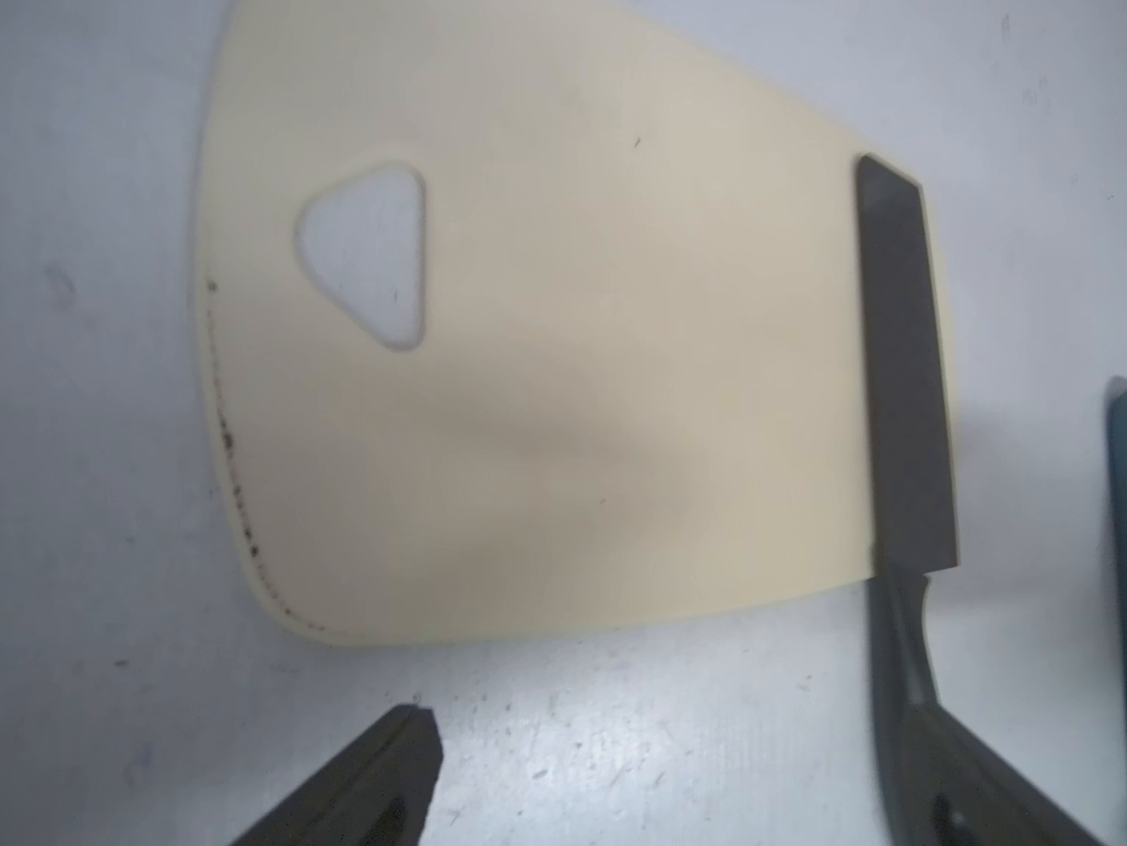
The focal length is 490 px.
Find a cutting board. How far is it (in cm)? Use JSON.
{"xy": [602, 462], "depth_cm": 16.5}
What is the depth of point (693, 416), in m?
0.18
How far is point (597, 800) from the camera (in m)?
0.15
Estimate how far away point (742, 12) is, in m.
0.23
